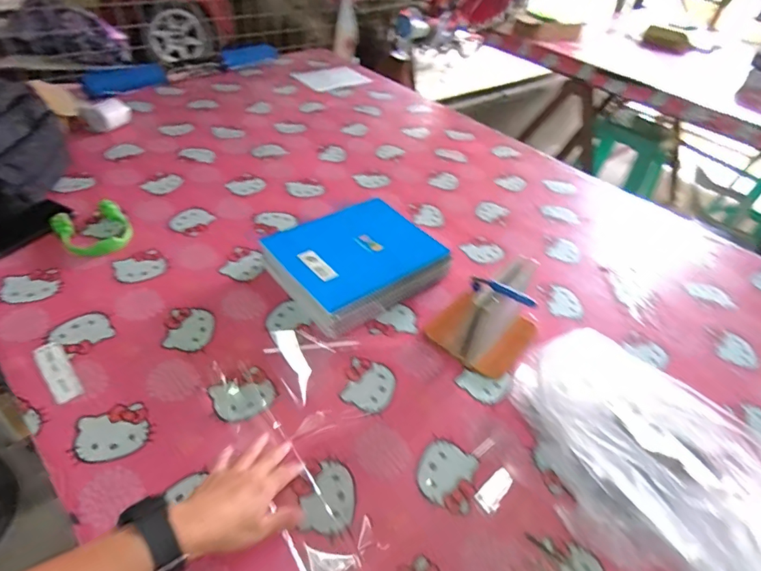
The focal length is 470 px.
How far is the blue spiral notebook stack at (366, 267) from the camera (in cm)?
78.9
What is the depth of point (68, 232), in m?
0.78
